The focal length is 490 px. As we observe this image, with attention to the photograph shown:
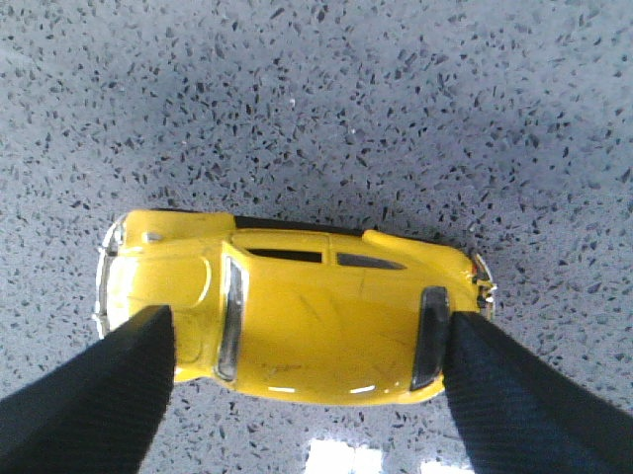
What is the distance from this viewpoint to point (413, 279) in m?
0.12

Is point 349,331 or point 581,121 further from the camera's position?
point 581,121

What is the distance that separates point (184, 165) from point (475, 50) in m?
0.10

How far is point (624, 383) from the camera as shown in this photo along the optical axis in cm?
14.5

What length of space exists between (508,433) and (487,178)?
7.9 cm

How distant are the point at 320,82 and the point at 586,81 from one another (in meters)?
0.08

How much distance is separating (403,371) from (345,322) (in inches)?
0.72

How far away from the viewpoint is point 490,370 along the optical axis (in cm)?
9.4

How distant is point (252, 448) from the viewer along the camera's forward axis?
6.49 inches

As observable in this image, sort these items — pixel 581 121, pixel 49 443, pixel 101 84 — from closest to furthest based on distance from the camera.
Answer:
pixel 49 443 < pixel 581 121 < pixel 101 84

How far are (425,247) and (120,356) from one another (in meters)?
0.08

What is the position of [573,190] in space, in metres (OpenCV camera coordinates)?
(0.075, -0.010, 0.143)

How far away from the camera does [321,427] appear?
160 millimetres

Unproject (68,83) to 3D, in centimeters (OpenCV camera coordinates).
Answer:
(-8.1, -4.7, 16.3)

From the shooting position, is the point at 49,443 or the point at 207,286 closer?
the point at 49,443

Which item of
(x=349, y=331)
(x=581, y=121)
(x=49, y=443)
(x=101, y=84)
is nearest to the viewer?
(x=49, y=443)

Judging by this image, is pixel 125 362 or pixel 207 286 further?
pixel 207 286

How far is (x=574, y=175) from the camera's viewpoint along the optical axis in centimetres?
14.2

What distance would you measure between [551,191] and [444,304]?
53 mm

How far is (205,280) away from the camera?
11.9 centimetres

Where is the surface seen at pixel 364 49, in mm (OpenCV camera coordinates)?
(15, -53, 147)

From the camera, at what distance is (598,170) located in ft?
0.46

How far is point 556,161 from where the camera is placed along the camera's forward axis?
0.14m
